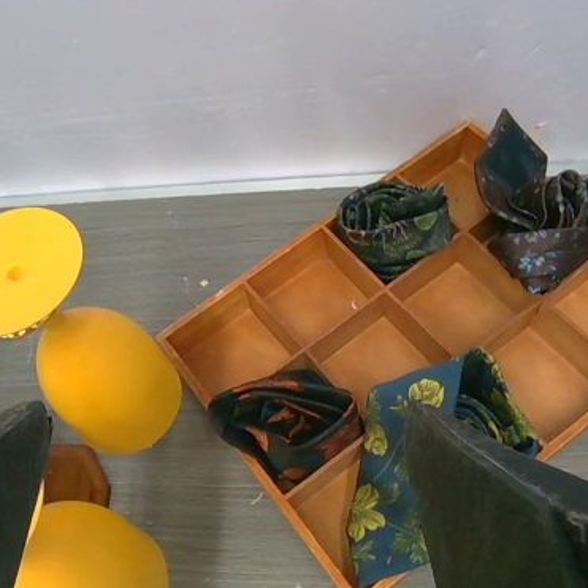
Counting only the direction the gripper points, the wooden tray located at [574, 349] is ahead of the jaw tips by 21.7 cm.
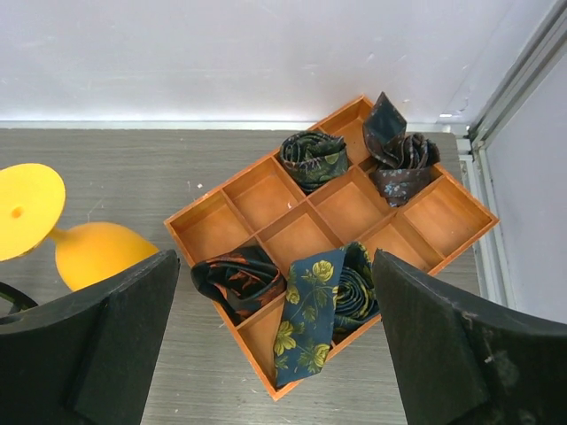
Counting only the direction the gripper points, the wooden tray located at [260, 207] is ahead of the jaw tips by 25.3 cm.
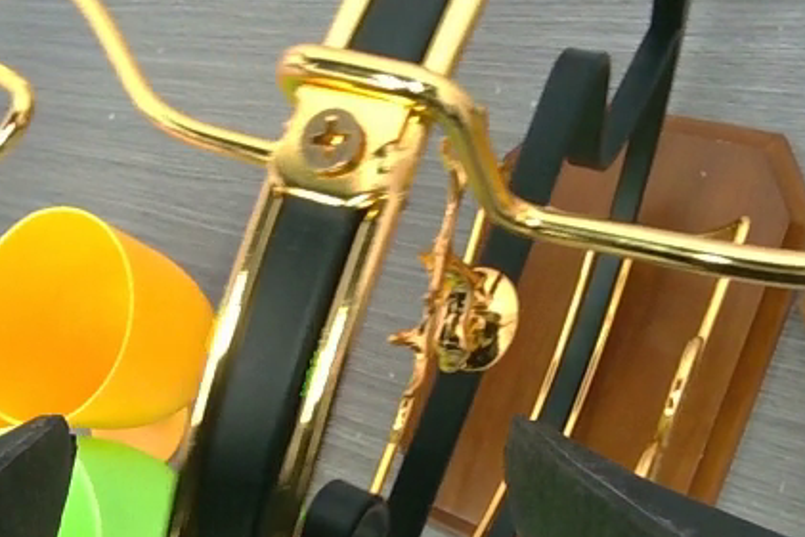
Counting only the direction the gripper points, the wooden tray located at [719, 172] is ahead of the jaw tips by 18.7 cm.
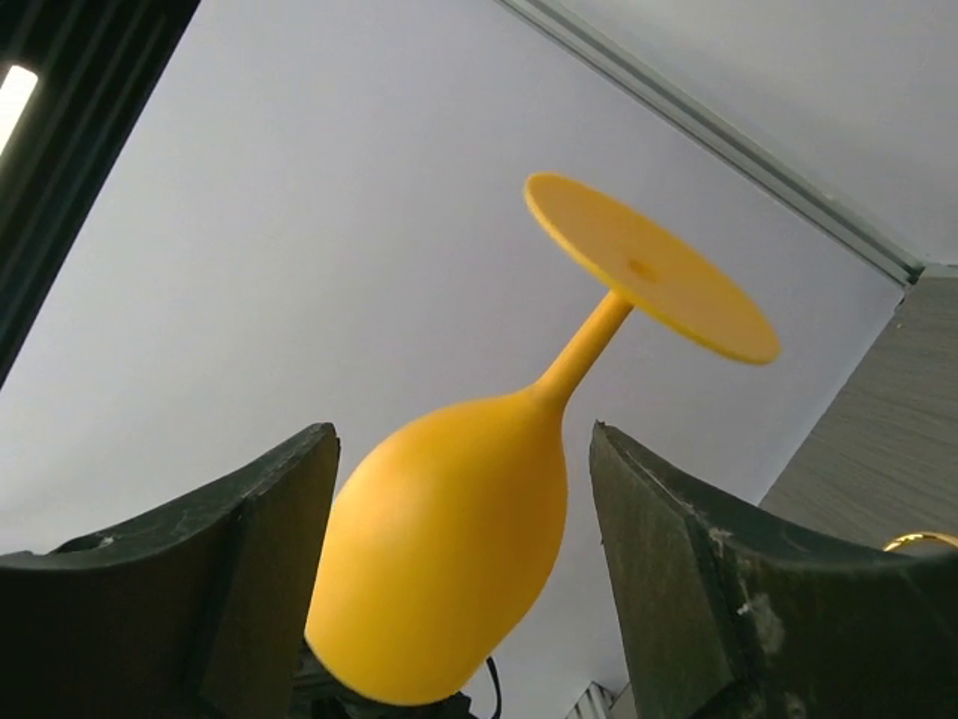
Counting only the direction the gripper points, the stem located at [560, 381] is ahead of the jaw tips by 2.4 cm.
